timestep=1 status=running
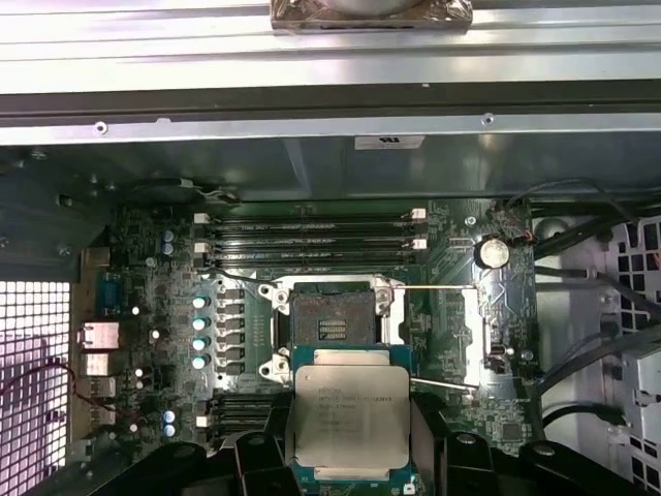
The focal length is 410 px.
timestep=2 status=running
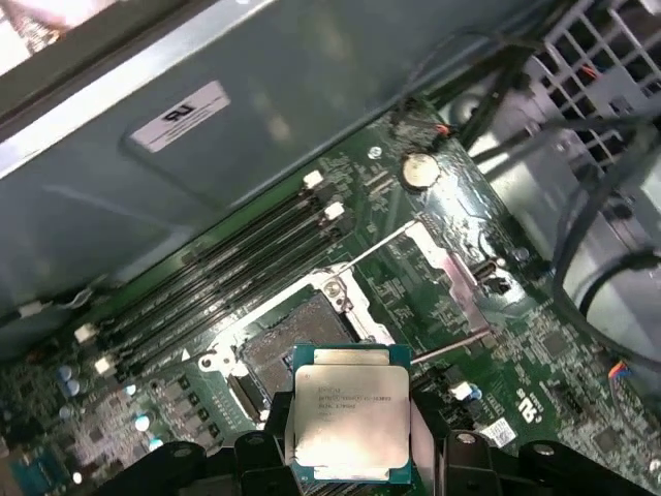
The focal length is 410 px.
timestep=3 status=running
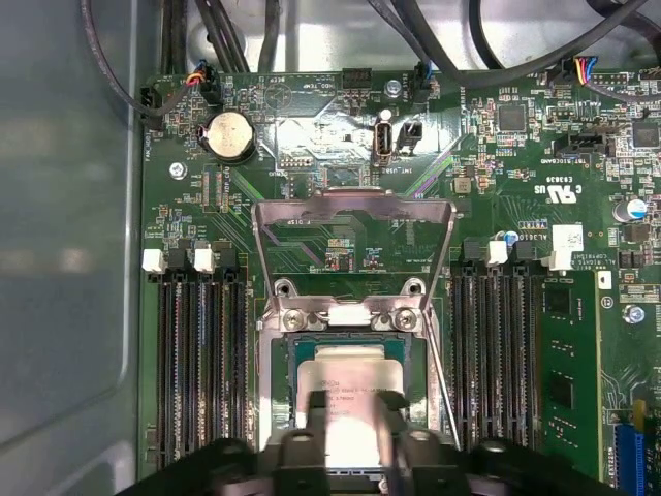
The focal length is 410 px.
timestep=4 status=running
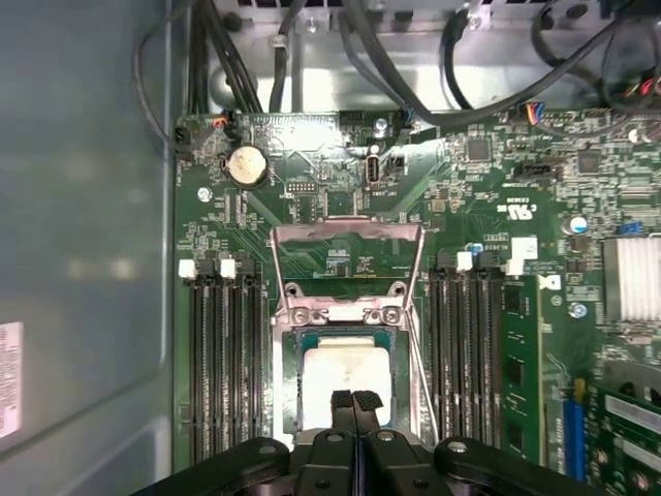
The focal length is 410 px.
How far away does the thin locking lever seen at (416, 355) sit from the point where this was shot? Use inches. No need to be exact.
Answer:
about 8 inches
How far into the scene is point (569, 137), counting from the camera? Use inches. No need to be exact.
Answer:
about 9 inches
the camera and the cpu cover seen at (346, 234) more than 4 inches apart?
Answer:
yes
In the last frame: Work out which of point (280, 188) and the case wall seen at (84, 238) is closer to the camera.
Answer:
the case wall seen at (84, 238)
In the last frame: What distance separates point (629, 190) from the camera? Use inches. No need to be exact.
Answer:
about 8 inches
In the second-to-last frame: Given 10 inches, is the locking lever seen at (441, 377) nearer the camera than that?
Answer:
yes
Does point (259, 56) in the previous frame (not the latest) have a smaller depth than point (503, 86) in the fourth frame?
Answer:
yes
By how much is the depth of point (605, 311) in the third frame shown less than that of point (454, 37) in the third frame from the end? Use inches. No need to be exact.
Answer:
1 inch
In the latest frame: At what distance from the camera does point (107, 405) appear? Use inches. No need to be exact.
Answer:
about 6 inches
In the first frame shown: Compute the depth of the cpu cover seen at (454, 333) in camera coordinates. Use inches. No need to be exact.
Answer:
about 11 inches
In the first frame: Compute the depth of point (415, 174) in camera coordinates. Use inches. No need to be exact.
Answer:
about 9 inches
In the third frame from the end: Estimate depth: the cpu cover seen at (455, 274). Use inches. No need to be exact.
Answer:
about 9 inches
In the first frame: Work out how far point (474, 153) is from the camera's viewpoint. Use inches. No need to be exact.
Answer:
about 8 inches
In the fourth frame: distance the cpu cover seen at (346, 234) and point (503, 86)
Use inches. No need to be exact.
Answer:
about 5 inches
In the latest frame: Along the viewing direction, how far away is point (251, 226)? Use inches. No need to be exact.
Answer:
about 9 inches
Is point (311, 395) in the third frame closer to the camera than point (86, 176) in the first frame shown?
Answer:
yes
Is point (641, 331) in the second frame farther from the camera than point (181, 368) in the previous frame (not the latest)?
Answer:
yes
